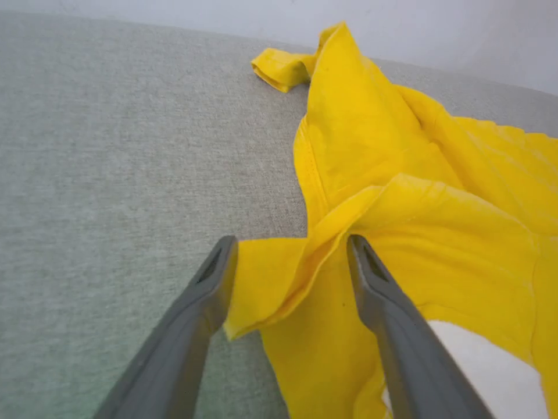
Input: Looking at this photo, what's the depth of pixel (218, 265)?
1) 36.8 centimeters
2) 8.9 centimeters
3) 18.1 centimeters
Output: 2
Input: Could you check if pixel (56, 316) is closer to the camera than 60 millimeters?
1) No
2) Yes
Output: 1
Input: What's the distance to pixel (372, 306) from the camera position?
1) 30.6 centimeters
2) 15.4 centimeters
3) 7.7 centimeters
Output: 3
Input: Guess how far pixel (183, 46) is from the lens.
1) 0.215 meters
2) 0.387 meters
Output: 1
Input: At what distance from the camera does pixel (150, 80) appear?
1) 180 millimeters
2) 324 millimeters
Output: 1
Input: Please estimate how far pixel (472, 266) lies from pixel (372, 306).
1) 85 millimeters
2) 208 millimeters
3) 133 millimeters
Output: 1
